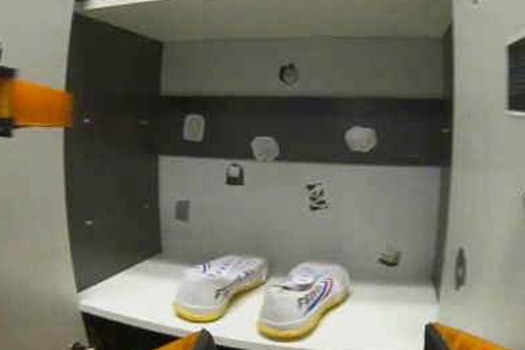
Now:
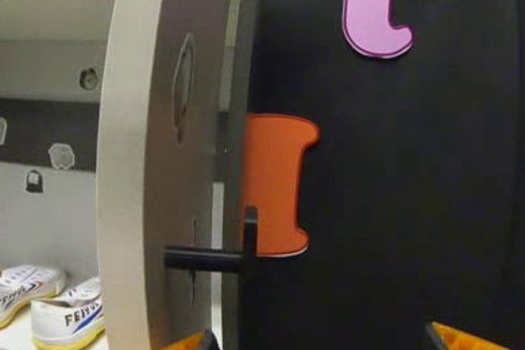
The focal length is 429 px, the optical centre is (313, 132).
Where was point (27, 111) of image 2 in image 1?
[220, 107]
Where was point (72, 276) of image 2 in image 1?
[274, 264]
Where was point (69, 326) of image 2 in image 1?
[301, 309]
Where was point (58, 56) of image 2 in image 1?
[253, 53]
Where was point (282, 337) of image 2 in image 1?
hidden
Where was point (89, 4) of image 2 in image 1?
[311, 0]
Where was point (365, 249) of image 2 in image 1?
out of view
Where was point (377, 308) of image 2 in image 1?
out of view
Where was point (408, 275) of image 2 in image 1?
out of view
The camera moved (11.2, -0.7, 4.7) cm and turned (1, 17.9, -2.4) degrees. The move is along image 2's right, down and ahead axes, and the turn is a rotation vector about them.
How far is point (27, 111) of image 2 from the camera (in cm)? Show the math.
In image 1: (220, 107)
Lens distortion: too large to triangulate
Depth ≈ 60.4 cm
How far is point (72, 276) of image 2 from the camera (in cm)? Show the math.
In image 1: (274, 264)
Lens distortion: too large to triangulate
Depth ≈ 61.6 cm
